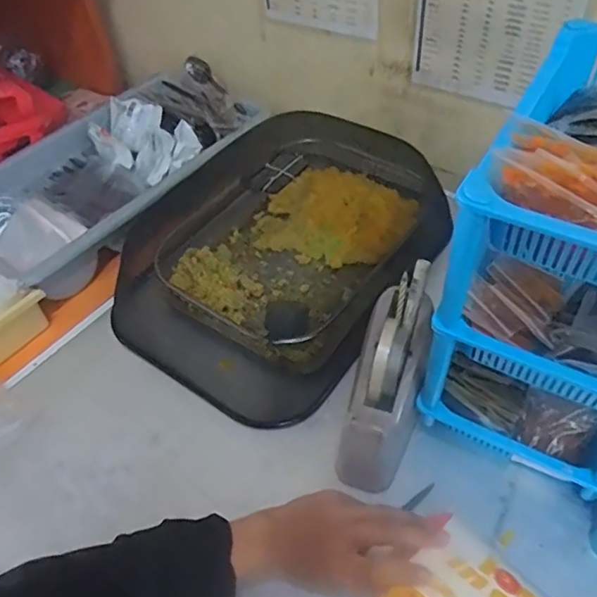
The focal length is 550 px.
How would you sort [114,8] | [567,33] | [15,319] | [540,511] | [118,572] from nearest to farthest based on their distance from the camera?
[118,572] < [567,33] < [540,511] < [15,319] < [114,8]

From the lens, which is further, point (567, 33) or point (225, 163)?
point (225, 163)

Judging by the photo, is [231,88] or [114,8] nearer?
[231,88]

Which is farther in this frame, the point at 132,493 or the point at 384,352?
the point at 132,493

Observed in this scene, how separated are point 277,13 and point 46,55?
53.4cm

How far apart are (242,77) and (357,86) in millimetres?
202

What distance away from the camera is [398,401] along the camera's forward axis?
22.57 inches

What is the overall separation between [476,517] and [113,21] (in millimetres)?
1088

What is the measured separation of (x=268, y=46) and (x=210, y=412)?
609 millimetres

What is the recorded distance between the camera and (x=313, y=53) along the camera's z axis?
2.894 ft

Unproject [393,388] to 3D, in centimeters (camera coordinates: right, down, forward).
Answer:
(9.8, 9.3, 56.8)

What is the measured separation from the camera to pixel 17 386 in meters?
0.682

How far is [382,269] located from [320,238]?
0.129 metres

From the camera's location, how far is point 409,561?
43.3cm

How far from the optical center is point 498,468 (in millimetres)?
578

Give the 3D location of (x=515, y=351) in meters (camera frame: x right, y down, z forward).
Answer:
(0.182, 0.045, 0.462)

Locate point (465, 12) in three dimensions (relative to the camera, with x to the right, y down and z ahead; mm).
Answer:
(213, -365, 707)

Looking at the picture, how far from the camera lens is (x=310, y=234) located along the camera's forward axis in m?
0.799

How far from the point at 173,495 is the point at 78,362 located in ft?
0.674

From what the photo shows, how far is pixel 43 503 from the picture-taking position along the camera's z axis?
1.934 ft

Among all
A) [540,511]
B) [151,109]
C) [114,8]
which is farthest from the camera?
[114,8]

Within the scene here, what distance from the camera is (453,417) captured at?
60.1 cm

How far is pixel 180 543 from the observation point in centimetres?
43.8
